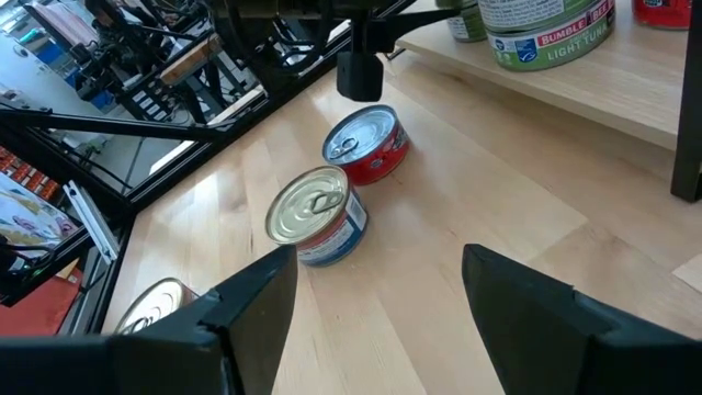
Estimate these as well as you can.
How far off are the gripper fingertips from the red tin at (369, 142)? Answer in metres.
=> 0.240 meters
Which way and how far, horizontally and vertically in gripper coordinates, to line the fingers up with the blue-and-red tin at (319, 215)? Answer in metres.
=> 0.034 meters left, 0.062 meters down
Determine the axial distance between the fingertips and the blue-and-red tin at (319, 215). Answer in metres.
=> 0.174 meters
